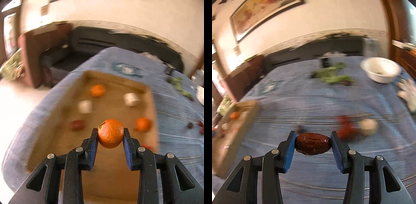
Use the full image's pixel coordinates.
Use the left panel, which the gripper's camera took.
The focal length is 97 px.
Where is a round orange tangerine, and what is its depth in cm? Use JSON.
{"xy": [110, 133], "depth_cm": 10.0}
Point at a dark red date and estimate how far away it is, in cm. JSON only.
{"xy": [77, 125], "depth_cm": 17.6}
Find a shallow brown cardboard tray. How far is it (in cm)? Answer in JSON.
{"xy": [151, 100], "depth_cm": 23.8}
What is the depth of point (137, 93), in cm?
29.5
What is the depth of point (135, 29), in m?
1.101
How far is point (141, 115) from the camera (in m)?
0.242
